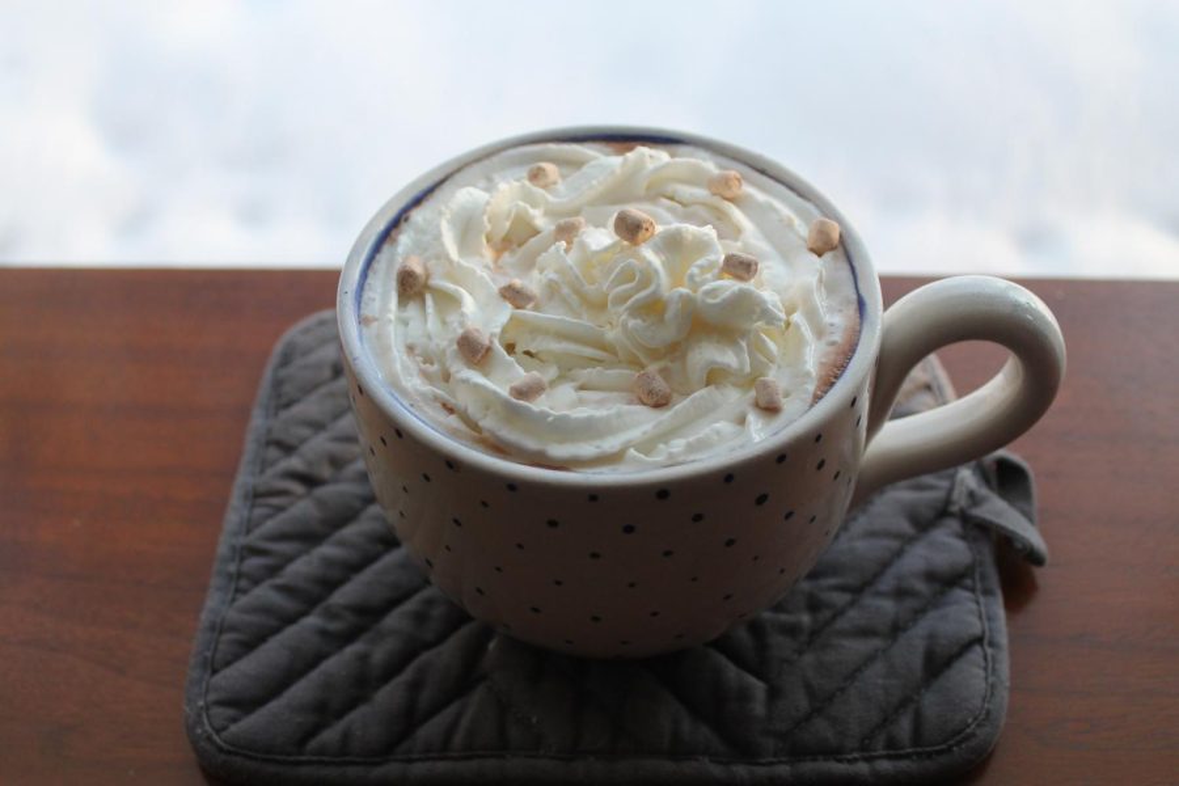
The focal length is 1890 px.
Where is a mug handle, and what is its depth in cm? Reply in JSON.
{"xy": [979, 406], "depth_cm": 43.3}
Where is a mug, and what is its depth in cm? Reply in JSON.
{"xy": [704, 505], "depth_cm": 38.2}
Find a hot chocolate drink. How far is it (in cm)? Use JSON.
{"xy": [608, 304], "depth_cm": 40.7}
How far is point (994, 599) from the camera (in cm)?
46.2
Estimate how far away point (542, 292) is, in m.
0.414
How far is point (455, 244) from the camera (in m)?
0.428
